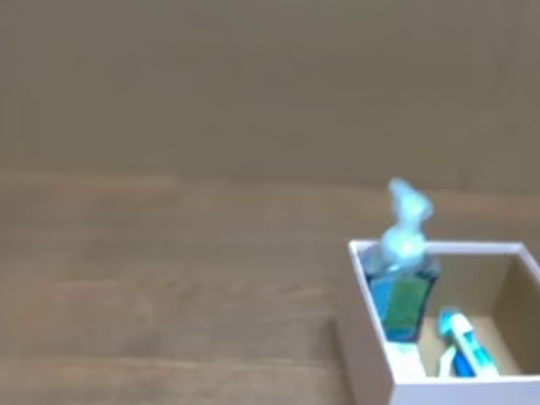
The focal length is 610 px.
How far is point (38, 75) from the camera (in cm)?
77.4
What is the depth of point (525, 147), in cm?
90.3
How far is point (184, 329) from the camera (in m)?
0.626
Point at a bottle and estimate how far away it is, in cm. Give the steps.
Location: (398, 265)
Opposite edges: (366, 251), (437, 273)
Span in pixels = √((437 - 366)² + (273 - 251)²) = 74 px
Real span ≈ 7.2 cm
Distance from the camera = focal length × real span / span in pixels = 610 × 7.2 / 74 = 59.4 cm
